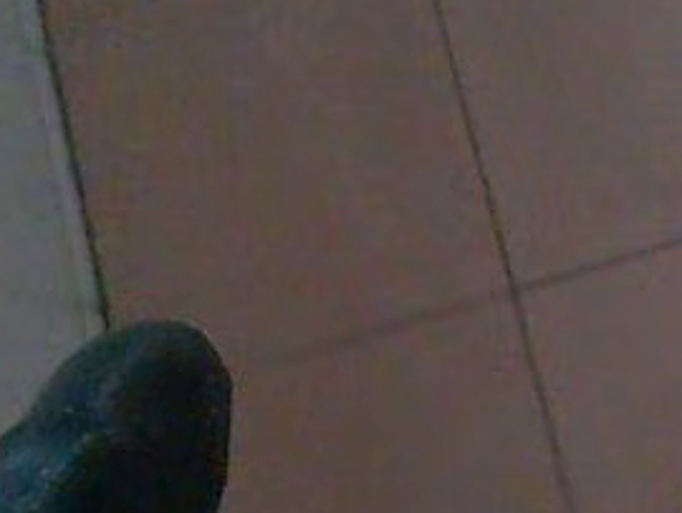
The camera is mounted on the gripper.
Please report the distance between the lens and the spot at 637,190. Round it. 0.68 m
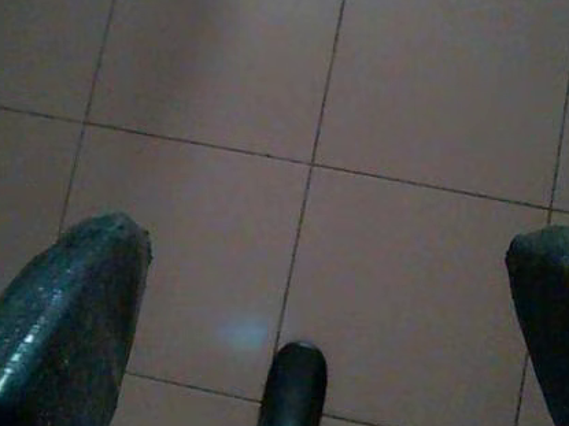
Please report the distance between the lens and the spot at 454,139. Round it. 0.71 m
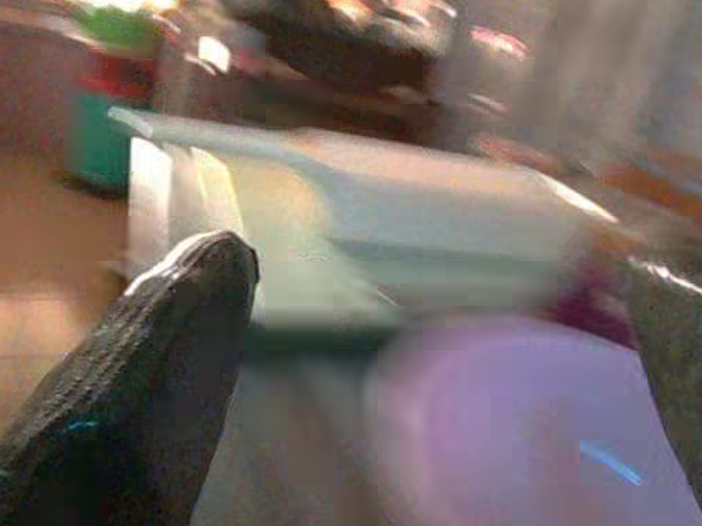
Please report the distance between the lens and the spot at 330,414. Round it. 0.28 m
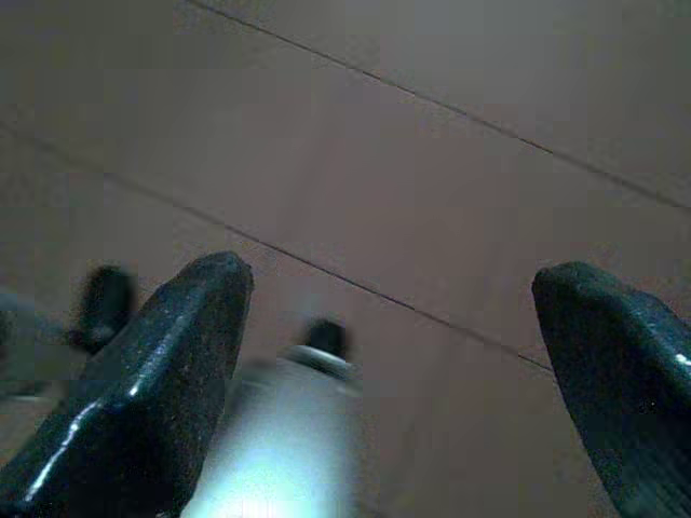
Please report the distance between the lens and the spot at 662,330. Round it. 0.06 m
